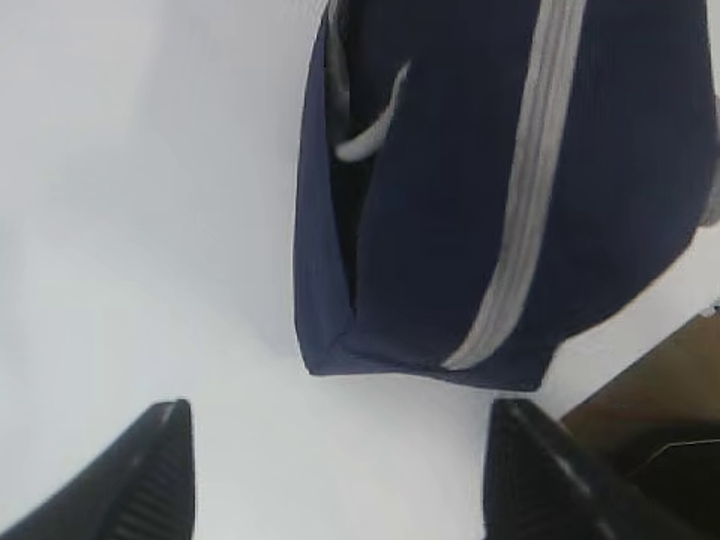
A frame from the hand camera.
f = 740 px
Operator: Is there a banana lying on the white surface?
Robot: No, there isn't one.
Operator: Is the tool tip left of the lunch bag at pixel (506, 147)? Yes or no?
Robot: yes
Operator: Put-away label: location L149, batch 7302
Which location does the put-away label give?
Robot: The label gives location L149.
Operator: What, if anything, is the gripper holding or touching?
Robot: The gripper isn't holding or touching anything.
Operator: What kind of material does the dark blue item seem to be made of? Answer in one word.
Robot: Fabric
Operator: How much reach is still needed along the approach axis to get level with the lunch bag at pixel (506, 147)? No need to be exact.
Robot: 15 centimetres
